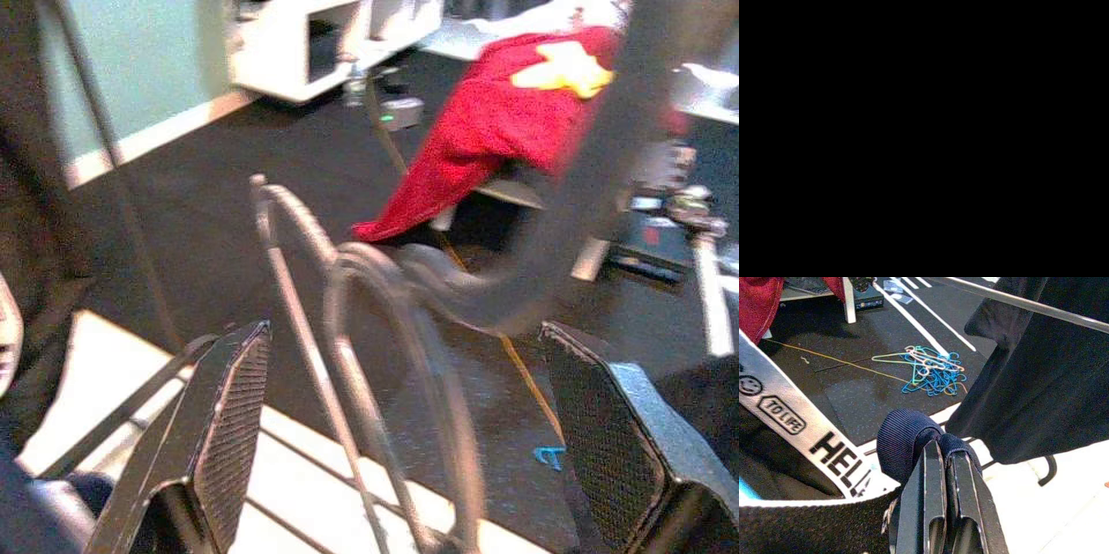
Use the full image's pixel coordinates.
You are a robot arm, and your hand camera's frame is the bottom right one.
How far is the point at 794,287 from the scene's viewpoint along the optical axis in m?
1.102

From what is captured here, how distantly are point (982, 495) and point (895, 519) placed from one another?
2.6 centimetres

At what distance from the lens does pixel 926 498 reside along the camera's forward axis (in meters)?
0.068

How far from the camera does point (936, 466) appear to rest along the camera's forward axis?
80 millimetres

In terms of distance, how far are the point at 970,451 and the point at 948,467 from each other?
1.4 cm

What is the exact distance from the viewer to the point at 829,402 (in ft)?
3.266

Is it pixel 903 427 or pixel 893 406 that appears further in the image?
pixel 893 406

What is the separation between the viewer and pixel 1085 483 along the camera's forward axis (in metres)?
0.971

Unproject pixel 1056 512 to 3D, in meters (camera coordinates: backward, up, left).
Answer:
(-0.873, -0.362, -0.483)

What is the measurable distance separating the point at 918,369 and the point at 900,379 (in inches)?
4.75

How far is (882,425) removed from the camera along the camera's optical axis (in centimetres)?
12.1

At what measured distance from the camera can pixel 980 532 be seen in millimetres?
60

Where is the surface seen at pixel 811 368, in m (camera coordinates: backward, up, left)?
(-1.100, 0.219, 0.545)

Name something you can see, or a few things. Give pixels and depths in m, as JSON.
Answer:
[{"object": "navy cloth", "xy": [913, 444], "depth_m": 0.108}]

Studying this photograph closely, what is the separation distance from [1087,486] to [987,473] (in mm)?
431

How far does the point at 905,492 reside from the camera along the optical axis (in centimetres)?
7.4

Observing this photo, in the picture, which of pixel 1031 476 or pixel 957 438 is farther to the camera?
pixel 1031 476

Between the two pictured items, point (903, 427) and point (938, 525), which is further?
point (903, 427)
